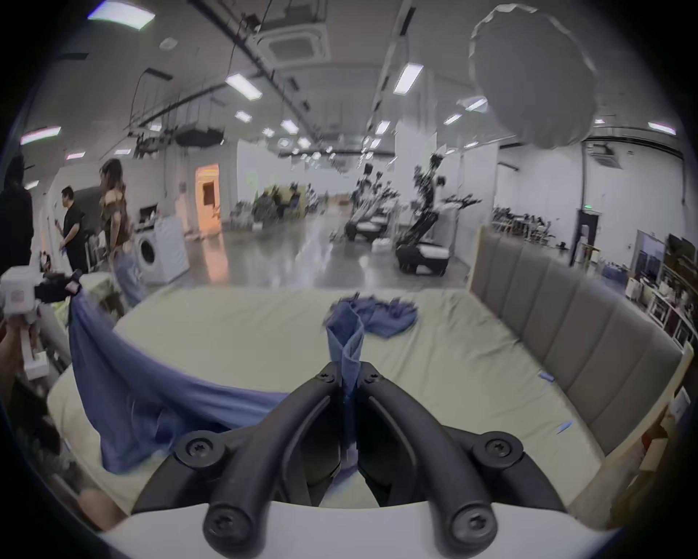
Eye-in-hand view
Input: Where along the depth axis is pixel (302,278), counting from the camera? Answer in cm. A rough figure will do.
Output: Maybe 258 centimetres.
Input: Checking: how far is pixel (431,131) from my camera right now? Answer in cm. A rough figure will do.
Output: Somewhere near 484 centimetres.
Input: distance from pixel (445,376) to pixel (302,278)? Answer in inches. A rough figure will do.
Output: About 88 inches apart.
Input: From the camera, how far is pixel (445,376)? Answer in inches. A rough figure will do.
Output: It's about 22 inches away.
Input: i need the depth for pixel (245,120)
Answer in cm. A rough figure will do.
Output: About 548 centimetres from the camera.
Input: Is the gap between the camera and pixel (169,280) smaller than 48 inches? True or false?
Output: false
